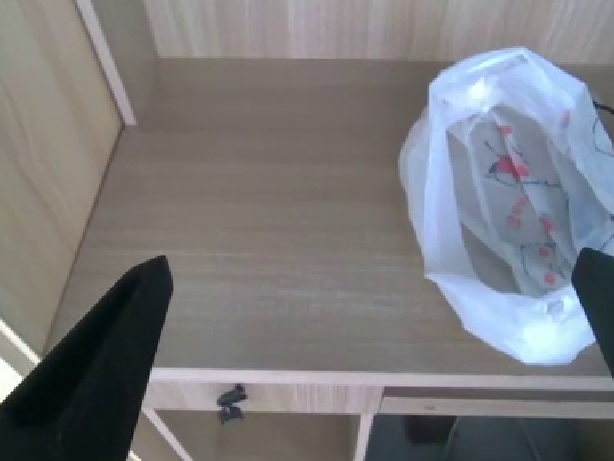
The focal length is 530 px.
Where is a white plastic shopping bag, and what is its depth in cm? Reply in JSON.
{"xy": [522, 188], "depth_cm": 57.5}
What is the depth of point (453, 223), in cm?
49.1
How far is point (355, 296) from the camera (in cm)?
50.1
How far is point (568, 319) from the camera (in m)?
0.399
